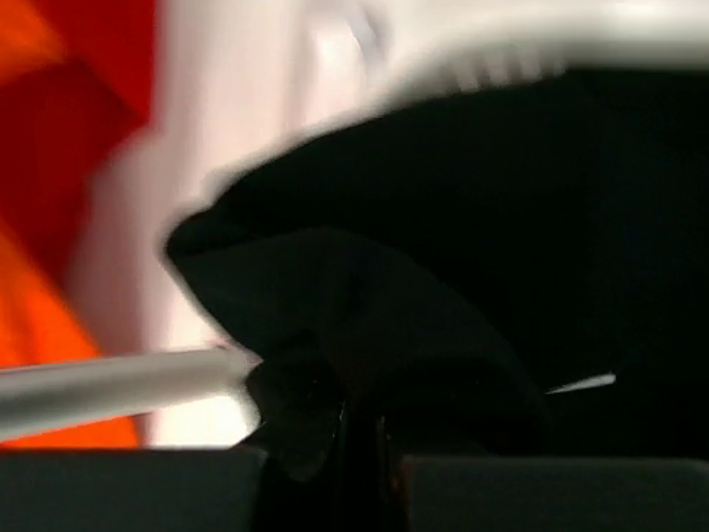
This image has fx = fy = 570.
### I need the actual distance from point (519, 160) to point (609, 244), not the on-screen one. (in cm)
4.7

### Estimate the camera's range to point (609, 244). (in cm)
21.1

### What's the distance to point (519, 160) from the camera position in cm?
22.1

